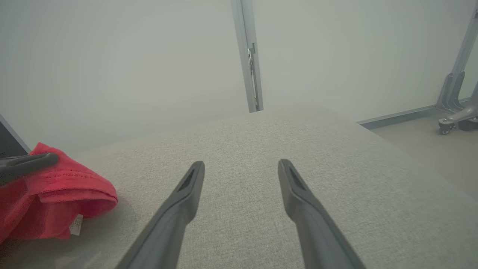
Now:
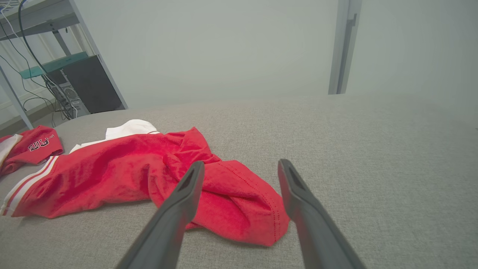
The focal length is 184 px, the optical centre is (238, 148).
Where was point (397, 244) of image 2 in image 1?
[292, 241]
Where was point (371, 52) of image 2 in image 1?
[274, 73]
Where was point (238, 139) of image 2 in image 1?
[150, 175]
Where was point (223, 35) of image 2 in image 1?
[137, 71]
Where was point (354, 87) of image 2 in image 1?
[269, 103]
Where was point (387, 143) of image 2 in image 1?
[283, 149]
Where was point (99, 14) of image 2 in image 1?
out of view
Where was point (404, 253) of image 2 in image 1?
[298, 247]
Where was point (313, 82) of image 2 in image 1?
[234, 104]
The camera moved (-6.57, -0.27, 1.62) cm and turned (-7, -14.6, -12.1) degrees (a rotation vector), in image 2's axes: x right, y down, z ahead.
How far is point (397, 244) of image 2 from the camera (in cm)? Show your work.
Same point in image 1: (292, 241)
Lens distortion: too large to triangulate
Depth ~ 16.9 cm
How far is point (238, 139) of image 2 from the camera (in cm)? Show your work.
Same point in image 1: (150, 175)
Lens distortion: small
With the camera's turn undone = (150, 175) rotated by (7, 14.6, 12.1) degrees = (201, 138)
Disparity in x = 201 - 238 = -37 px
Pixels from centre = 201 - 238 = -37 px
Depth = (focal length * move right - pixels from centre * move ahead) / disparity = (184 * (-6.57) - (-37) * 1.62) / (-37) = (-1208.88 - (-59.94)) / (-37) = -1148.94 / (-37) = 31.1 cm
